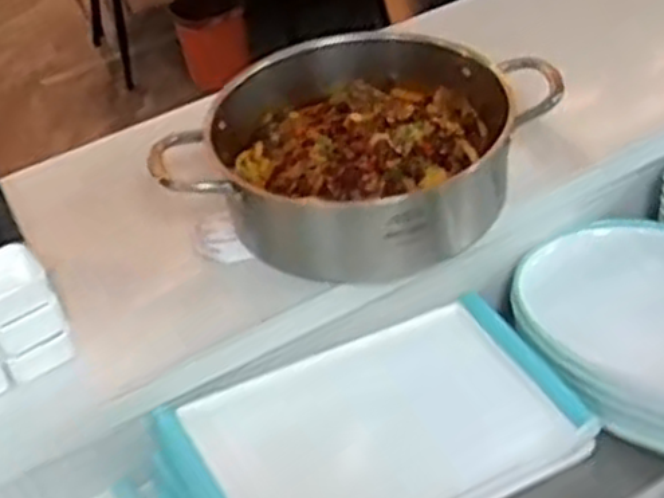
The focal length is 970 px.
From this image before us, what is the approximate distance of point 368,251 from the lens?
0.876 meters

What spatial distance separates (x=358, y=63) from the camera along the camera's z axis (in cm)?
101.7

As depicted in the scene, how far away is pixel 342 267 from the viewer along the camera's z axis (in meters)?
0.889

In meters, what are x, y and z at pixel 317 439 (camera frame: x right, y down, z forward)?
(-0.016, 0.219, 1.102)

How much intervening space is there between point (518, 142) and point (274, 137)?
0.256m

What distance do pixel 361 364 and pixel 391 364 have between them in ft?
0.138

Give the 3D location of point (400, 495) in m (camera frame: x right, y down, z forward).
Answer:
(0.076, 0.272, 1.048)

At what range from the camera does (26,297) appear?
2.691 ft

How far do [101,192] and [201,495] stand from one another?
0.329 metres

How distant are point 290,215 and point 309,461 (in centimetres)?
36.4

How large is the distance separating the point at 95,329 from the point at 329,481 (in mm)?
320

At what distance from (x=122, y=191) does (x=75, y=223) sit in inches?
2.20

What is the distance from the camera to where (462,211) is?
93.7cm

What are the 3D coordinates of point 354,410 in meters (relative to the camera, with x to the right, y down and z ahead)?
(0.026, 0.180, 1.069)

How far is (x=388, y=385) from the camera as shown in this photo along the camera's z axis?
1.037 meters

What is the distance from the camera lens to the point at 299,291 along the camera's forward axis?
1.028 metres

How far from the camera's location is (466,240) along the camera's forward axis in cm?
96.2

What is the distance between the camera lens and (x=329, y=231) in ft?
2.862
